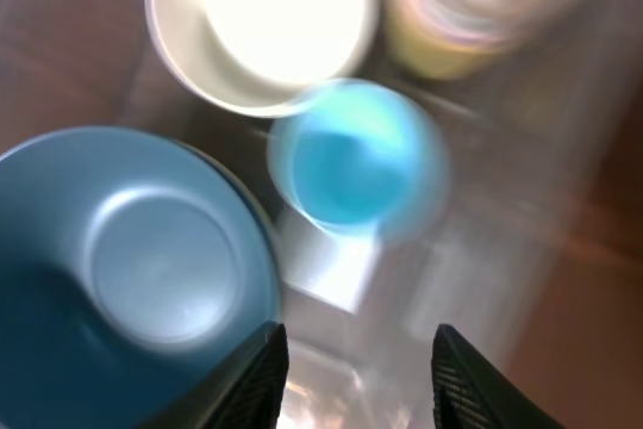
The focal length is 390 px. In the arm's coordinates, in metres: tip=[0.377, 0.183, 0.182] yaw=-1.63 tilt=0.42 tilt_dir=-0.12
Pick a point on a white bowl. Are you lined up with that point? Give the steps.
White bowl: pixel (195, 49)
Where the gripper would land: (349, 257)
Offset right in the picture ≈ -0.092 m
Offset up in the picture ≈ 0.130 m
Picture right, in the arm's axes = (cos(yaw), sin(yaw)) = (cos(-1.63), sin(-1.63)) = (-0.059, -0.998)
Picture up, in the arm's axes = (-sin(yaw), cos(yaw)) = (0.998, -0.059)
Move = offset right * picture right + offset up * picture up = -0.092 * (-0.059, -0.998) + 0.130 * (0.998, -0.059) = (0.135, 0.084) m
New position = tip + move = (0.377, 0.183) + (0.135, 0.084) = (0.512, 0.267) m
Length of the move = sqrt(0.135^2 + 0.084^2) = 0.159 m
Lined up (within 0.02 m)? 0.159 >= 0.02, so no
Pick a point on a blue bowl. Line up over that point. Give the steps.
Blue bowl: pixel (129, 285)
Where the gripper would land: (349, 257)
Offset right in the picture ≈ -0.146 m
Offset up in the picture ≈ -0.016 m
Picture right, in the arm's axes = (cos(yaw), sin(yaw)) = (cos(-1.63), sin(-1.63)) = (-0.059, -0.998)
Picture up, in the arm's axes = (-sin(yaw), cos(yaw)) = (0.998, -0.059)
Move = offset right * picture right + offset up * picture up = -0.146 * (-0.059, -0.998) + (-0.016) * (0.998, -0.059) = (-0.007, 0.147) m
New position = tip + move = (0.377, 0.183) + (-0.007, 0.147) = (0.370, 0.330) m
Length of the move = sqrt((-0.007)^2 + 0.147^2) = 0.147 m
Lined up to begin with (within 0.02 m)? 0.147 >= 0.02, so no
